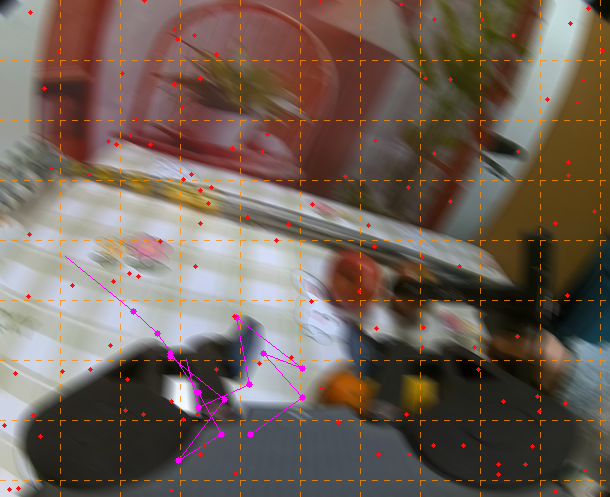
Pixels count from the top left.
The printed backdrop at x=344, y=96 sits 0.56 m from the camera.
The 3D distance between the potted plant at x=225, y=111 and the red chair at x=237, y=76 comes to 0.08 m.
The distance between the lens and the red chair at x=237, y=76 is 0.50 m.
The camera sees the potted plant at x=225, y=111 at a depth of 0.55 m.
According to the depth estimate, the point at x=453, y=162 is 0.70 m from the camera.
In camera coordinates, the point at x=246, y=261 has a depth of 0.32 m.
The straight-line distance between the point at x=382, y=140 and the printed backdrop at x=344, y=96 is 0.15 m.
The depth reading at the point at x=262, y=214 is 0.37 m.
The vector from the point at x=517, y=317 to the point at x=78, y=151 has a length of 0.87 m.
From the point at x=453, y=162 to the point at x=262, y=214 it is 0.63 m.
